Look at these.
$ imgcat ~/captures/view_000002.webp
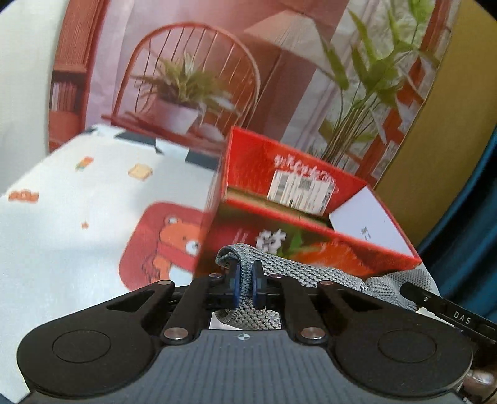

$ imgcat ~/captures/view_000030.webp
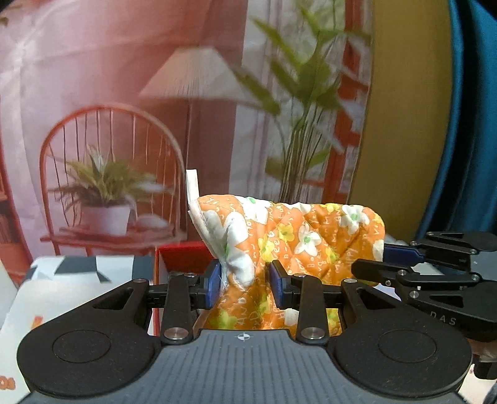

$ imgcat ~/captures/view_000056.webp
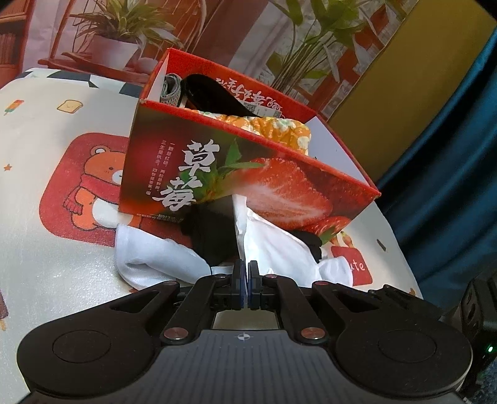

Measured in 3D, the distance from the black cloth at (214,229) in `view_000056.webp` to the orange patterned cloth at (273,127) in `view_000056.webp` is 166 mm.
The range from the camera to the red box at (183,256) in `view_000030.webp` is 299 mm.
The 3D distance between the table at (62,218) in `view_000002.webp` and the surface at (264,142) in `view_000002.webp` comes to 335 mm.
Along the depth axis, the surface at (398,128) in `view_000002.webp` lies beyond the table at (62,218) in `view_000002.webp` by 353 mm.
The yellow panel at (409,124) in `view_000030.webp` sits 515 mm from the camera.
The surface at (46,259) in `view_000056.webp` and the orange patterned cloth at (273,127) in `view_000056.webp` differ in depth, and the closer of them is the surface at (46,259) in `view_000056.webp`.
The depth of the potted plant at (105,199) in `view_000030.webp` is 498 mm.
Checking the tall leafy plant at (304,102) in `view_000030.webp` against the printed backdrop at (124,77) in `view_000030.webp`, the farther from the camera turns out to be the tall leafy plant.
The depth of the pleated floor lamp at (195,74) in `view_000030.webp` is 431 mm.
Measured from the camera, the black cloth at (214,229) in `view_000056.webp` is 219 mm away.
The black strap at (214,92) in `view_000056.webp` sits 279 mm from the camera.
